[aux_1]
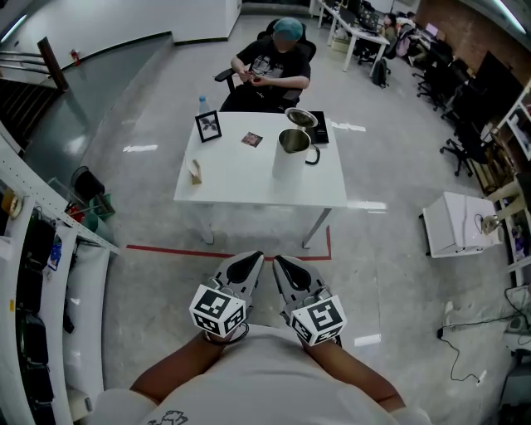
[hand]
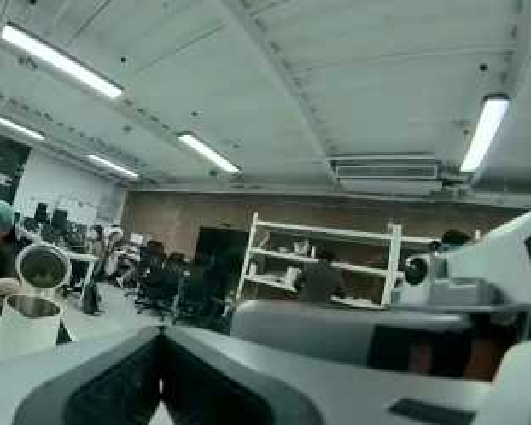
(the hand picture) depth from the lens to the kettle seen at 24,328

The z-distance from the camera to the kettle seen at 24,328 is 1.1 feet.

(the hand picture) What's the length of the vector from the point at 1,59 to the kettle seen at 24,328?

distance from the point at 1,59 to the kettle seen at 24,328 is roughly 11.9 feet

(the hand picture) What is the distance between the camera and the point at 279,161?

From where the picture was taken, the point at 279,161 is about 13.6 feet away.

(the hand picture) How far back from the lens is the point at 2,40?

The estimated depth of the point at 2,40 from the camera is 4.4 feet.

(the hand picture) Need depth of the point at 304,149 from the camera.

The distance from the camera to the point at 304,149 comes out to 12.5 feet.

